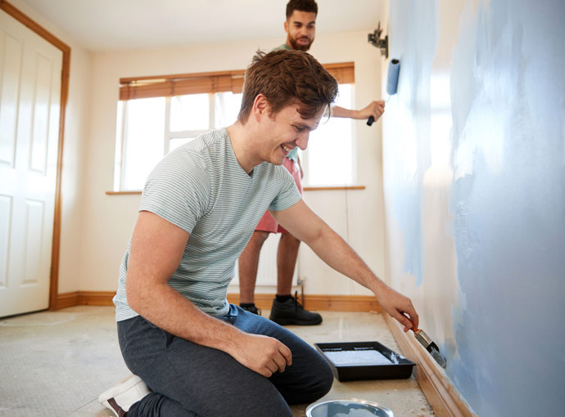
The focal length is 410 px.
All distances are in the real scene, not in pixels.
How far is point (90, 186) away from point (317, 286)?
196 centimetres

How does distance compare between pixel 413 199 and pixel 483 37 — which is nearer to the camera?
pixel 483 37

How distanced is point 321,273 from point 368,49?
1656 millimetres

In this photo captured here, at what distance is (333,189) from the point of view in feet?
9.55

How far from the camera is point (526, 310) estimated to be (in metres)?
0.53

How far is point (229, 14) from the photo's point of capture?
2.82 meters

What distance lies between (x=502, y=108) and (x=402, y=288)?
4.12ft

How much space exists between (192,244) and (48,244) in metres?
2.41

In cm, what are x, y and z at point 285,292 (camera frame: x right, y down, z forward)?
(2, 44, 217)

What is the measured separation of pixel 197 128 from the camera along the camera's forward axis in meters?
3.24

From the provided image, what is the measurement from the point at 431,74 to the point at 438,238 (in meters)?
0.44

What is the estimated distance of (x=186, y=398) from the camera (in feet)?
2.67

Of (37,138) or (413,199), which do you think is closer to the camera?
(413,199)

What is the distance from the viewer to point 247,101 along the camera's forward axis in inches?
38.4

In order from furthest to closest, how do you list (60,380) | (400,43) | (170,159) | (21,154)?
(21,154), (400,43), (60,380), (170,159)

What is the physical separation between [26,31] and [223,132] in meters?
2.51

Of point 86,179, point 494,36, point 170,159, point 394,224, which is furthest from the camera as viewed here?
point 86,179

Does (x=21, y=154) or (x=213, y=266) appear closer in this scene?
(x=213, y=266)

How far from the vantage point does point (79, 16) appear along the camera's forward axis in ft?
9.43

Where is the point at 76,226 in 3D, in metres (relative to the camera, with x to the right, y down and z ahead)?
(-1.59, 0.14, 3.18)

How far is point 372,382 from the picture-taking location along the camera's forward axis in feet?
4.22

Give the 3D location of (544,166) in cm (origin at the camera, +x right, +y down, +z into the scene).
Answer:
(30, -5, 47)

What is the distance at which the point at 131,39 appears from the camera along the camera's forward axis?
3.18 metres
